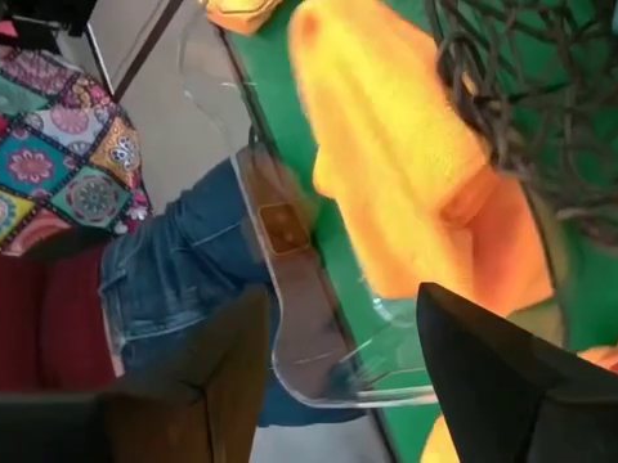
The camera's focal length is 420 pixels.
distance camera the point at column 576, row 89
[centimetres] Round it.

Roughly 19 centimetres.

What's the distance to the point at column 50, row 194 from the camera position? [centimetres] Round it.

Roughly 187 centimetres.

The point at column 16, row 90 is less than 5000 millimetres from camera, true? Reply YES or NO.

YES.

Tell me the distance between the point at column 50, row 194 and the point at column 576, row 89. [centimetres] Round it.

Roughly 212 centimetres.

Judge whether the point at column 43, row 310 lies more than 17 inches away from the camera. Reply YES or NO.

YES.

